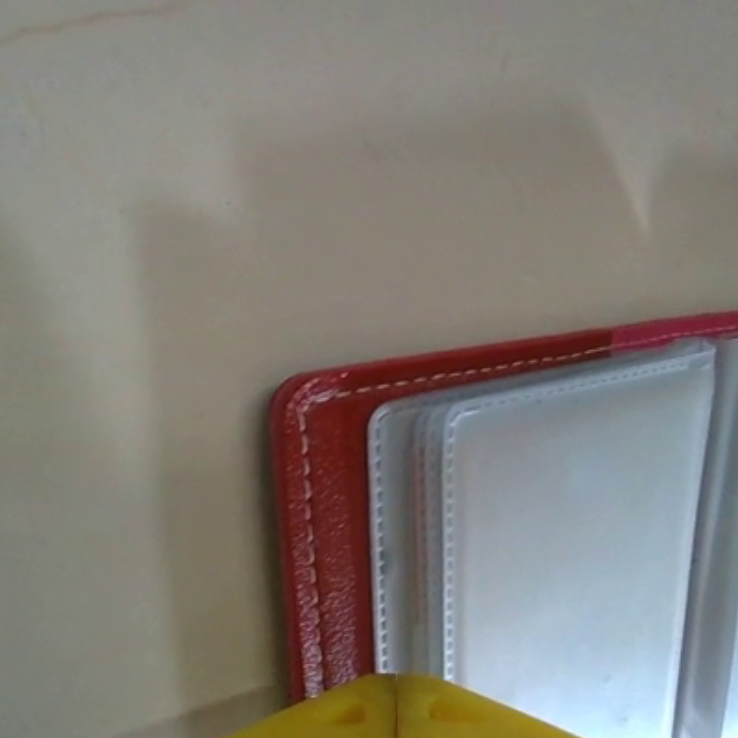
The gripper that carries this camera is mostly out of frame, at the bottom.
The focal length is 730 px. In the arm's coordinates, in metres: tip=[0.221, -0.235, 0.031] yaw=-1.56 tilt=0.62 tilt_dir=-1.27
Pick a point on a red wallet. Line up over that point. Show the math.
Red wallet: at (320, 411)
Spot straight below the gripper: (362, 682)
Error right in the image ≈ -0.004 m
Error up in the image ≈ 0.039 m
Image right, in the arm's axes = (cos(yaw), sin(yaw)) = (cos(-1.56), sin(-1.56)) = (0.011, -1.000)
Image up, in the arm's axes = (-sin(yaw), cos(yaw)) = (1.000, 0.011)
Move = error right × image right + error up × image up = -0.004 × (0.011, -1.000) + 0.039 × (1.000, 0.011) = (0.039, 0.004) m
Goal = tip + move = (0.221, -0.235) + (0.039, 0.004) = (0.260, -0.231) m
Length of the move = √(0.039² + 0.004²) = 0.039 m
Lined up to begin with (within 0.02 m)? 0.039 ≥ 0.02, so no
